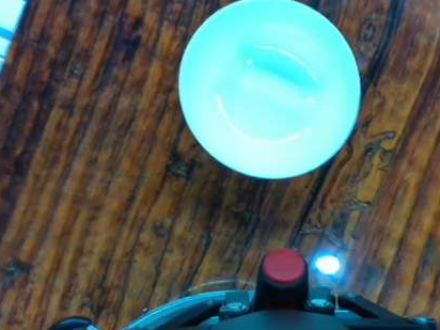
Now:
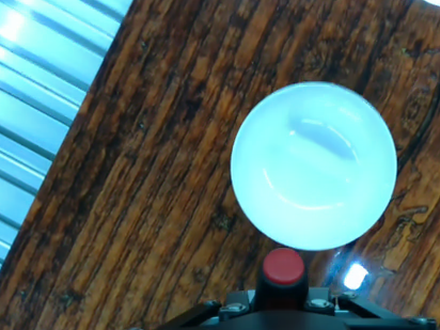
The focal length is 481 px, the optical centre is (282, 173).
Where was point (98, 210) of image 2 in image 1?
[38, 170]
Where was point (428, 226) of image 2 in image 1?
[398, 153]
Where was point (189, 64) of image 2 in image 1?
[122, 0]
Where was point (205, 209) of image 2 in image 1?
[159, 157]
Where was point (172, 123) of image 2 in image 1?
[110, 66]
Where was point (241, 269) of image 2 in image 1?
[206, 218]
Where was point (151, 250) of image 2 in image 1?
[102, 208]
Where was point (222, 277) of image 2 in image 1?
[186, 228]
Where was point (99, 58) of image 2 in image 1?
[21, 1]
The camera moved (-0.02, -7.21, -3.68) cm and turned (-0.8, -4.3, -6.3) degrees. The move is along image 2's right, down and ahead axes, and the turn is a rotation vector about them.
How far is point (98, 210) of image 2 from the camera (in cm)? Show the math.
Same point in image 1: (38, 170)
Lens distortion: small
Corrected for the turn = (38, 170) rotated by (0.8, 4.3, 6.3) degrees = (84, 140)
Shift in y = 140 - 210 = -70 px
Pixels from centre = 140 - 173 = -33 px
Depth = (focal length * move down - pixels from centre * move ahead) / shift = (481 * (-7.21) - (-33) * (-3.68)) / (-70) = (-3468.01 - 121.44) / (-70) = -3589.45 / (-70) = 51.3 cm
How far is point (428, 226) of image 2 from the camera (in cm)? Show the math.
Same point in image 1: (398, 153)
Lens distortion: small
Corrected for the turn = (398, 153) rotated by (0.8, 4.3, 6.3) degrees = (439, 161)
Shift in y = 161 - 226 = -65 px
Pixels from centre = 161 - 173 = -12 px
Depth = (focal length * move down - pixels from centre * move ahead) / shift = (481 * (-7.21) - (-12) * (-3.68)) / (-65) = (-3468.01 - 44.16) / (-65) = -3512.17 / (-65) = 54.0 cm
